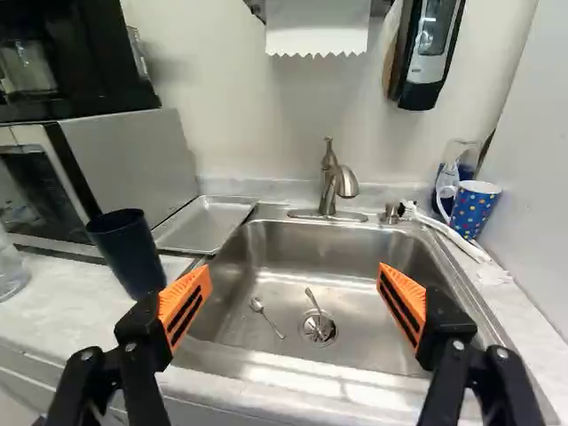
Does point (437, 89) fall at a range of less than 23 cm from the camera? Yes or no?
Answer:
No.
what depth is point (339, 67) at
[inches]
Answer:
From the viewpoint of this photo, point (339, 67) is 23.3 in away.
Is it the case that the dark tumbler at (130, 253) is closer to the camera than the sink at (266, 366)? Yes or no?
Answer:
No.
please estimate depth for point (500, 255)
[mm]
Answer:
Point (500, 255) is at a depth of 504 mm.
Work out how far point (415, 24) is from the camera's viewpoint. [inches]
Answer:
From where the picture was taken, point (415, 24) is about 17.8 in away.
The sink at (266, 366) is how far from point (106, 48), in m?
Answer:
The vector from point (106, 48) to the sink at (266, 366) has a length of 0.723 m.
